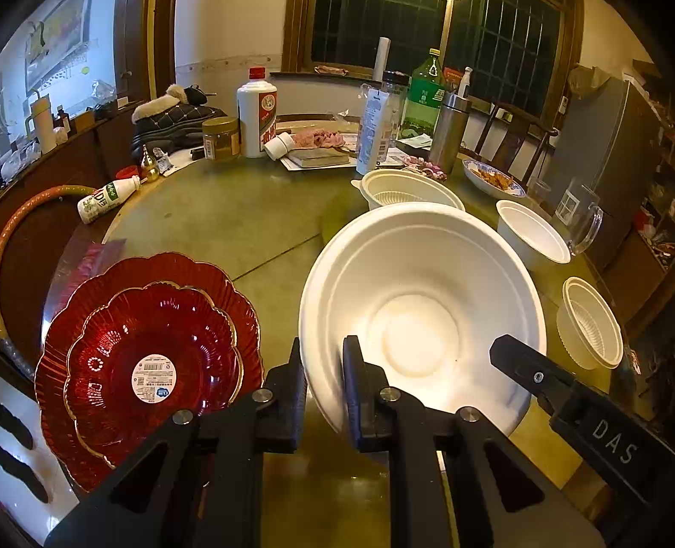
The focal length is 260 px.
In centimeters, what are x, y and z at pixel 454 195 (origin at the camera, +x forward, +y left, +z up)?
(34.2, -16.9, 11.2)

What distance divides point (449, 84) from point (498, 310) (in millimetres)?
1712

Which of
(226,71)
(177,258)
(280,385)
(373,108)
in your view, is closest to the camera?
(280,385)

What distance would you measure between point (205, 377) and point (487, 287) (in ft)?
0.666

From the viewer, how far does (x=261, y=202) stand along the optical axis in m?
0.393

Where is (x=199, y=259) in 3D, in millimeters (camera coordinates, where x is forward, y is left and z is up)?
(298, 172, 19)

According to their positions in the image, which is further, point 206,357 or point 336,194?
point 336,194

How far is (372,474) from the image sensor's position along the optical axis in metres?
0.167

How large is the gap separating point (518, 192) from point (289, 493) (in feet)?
2.357

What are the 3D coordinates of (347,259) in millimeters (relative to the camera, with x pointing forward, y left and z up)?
(124, -4, 7)

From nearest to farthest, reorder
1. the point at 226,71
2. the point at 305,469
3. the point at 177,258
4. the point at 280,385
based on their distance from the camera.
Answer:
the point at 280,385 < the point at 305,469 < the point at 177,258 < the point at 226,71

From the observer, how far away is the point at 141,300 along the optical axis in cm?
18.4

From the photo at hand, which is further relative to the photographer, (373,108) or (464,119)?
(464,119)

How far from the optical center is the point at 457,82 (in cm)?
116.5

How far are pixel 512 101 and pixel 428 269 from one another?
2077 millimetres

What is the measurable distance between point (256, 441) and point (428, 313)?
0.125 m

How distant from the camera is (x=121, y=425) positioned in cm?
11.9

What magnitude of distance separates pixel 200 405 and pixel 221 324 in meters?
0.064

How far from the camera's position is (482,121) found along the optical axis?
1.252 metres

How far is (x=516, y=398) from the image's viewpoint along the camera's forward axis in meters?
0.103

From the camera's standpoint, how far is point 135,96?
35.18 inches

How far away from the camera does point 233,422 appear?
0.204ft

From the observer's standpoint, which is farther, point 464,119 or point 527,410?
point 464,119
